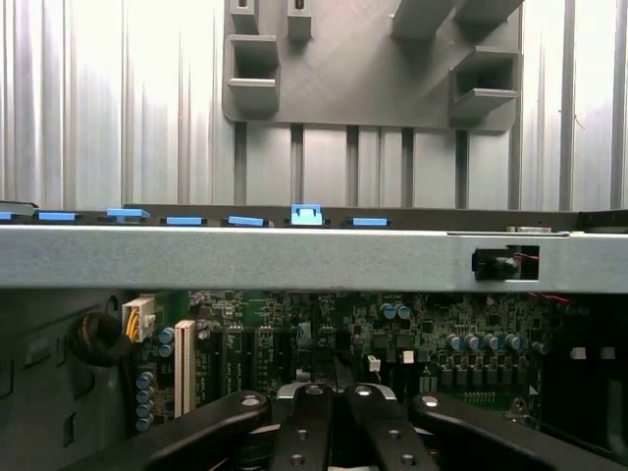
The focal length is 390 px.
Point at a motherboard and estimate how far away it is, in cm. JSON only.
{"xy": [214, 343], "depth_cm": 24.9}
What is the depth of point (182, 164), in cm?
26.8
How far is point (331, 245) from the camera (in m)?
0.105
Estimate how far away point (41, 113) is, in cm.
26.3
